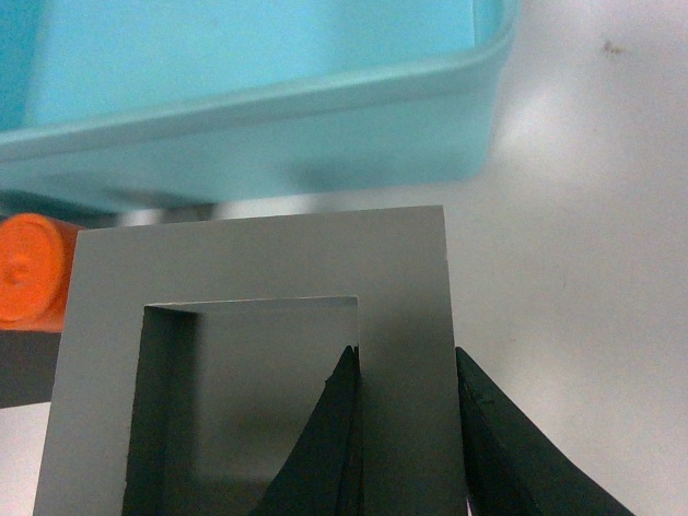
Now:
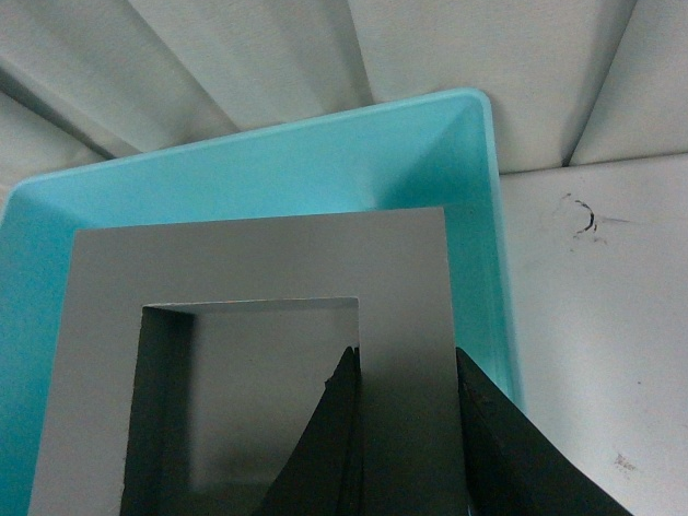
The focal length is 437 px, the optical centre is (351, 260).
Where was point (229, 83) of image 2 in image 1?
out of view
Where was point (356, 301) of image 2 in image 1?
moved
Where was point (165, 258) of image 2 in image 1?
moved
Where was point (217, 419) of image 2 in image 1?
moved
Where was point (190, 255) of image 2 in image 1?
moved
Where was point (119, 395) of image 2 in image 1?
moved
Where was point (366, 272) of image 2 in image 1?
moved
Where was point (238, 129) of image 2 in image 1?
out of view
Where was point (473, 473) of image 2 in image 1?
on the gripper
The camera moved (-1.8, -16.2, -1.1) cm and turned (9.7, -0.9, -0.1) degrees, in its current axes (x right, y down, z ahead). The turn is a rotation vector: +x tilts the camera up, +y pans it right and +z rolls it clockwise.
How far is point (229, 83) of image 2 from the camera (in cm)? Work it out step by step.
In image 1: out of view, so can't triangulate
Depth: about 21.6 cm
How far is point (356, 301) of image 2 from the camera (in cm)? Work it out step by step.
In image 1: it moved, so can't triangulate
Depth: about 9.6 cm
